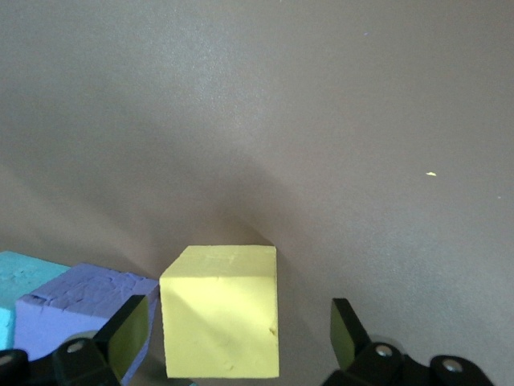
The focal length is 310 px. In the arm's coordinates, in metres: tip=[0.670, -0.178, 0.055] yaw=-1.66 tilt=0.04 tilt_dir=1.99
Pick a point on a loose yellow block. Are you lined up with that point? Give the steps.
Loose yellow block: pixel (221, 318)
Spot straight below the gripper: (239, 314)
Gap right in the image ≈ -0.010 m
Gap up in the image ≈ -0.002 m
Image right, in the arm's axes = (cos(yaw), sin(yaw)) = (cos(-1.66), sin(-1.66)) = (-0.089, -0.996)
Image up, in the arm's axes = (-sin(yaw), cos(yaw)) = (0.996, -0.089)
Move = gap right × image right + gap up × image up = -0.010 × (-0.089, -0.996) + (-0.002) × (0.996, -0.089) = (-0.001, 0.010) m
Goal = tip + move = (0.670, -0.178) + (-0.001, 0.010) = (0.669, -0.168) m
Length of the move = √((-0.001)² + 0.010²) = 0.010 m
Lined up (within 0.02 m)? 0.010 < 0.02, so yes
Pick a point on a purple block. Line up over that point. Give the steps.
Purple block: pixel (76, 309)
Spot straight below the gripper: (239, 314)
Gap right in the image ≈ -0.092 m
Gap up in the image ≈ 0.000 m
Image right, in the arm's axes = (cos(yaw), sin(yaw)) = (cos(-1.66), sin(-1.66)) = (-0.089, -0.996)
Image up, in the arm's axes = (-sin(yaw), cos(yaw)) = (0.996, -0.089)
Move = gap right × image right + gap up × image up = -0.092 × (-0.089, -0.996) + 0.000 × (0.996, -0.089) = (0.008, 0.092) m
Goal = tip + move = (0.670, -0.178) + (0.008, 0.092) = (0.678, -0.086) m
Length of the move = √(0.008² + 0.092²) = 0.092 m
Lined up before moving (within 0.02 m)? 0.092 ≥ 0.02, so no
